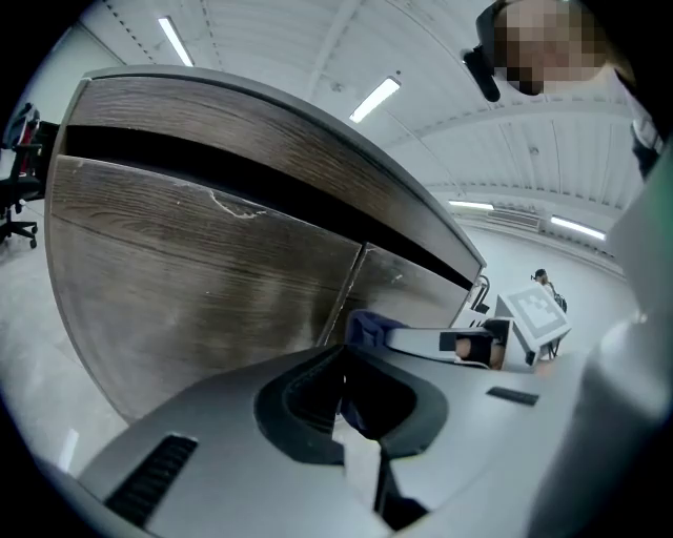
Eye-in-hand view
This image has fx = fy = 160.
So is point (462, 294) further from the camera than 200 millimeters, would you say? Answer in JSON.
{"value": true}
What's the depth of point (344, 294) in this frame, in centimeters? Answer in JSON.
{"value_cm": 18.5}
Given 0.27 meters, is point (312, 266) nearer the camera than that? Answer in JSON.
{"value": true}
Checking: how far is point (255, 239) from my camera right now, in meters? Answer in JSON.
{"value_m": 0.125}
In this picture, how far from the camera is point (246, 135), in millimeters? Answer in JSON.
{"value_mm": 90}
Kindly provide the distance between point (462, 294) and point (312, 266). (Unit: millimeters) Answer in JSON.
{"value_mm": 386}
